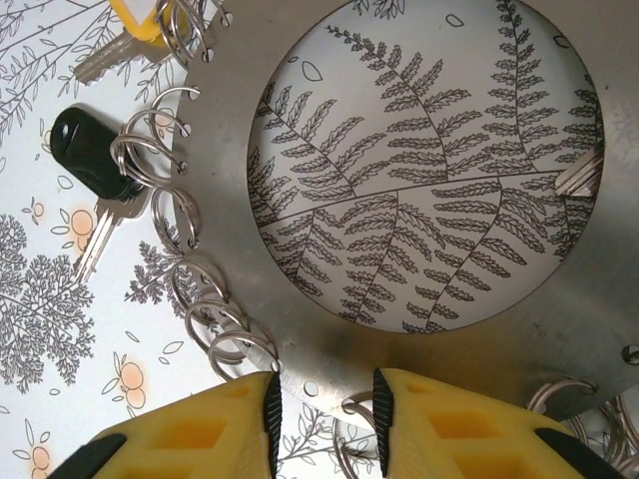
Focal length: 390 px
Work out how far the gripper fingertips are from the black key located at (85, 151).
116 mm
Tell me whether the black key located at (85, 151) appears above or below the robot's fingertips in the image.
above
